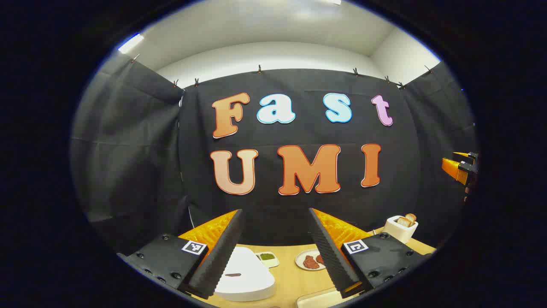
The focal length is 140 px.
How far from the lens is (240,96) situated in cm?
85.9

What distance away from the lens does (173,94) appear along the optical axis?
2.650 ft

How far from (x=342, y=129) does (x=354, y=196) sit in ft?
1.461

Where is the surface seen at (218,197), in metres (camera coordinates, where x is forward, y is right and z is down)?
(0.819, -0.368, 0.315)

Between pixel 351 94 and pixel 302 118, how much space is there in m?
0.417

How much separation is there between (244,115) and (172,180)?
722 mm

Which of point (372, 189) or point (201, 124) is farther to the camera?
point (201, 124)

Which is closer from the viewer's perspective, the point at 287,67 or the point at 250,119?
the point at 250,119

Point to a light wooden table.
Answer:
(290, 273)

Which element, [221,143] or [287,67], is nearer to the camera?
[221,143]

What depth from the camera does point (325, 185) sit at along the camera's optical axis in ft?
2.249

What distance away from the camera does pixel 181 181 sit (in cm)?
84.6

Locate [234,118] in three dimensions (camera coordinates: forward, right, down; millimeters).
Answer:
(851, -260, -282)

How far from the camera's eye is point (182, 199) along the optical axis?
811 millimetres

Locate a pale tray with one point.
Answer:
(318, 297)

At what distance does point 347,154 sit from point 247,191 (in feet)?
2.040

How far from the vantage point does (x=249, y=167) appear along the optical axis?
2.576 feet

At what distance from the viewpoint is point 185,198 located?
0.842m

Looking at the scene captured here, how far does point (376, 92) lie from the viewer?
69.3cm
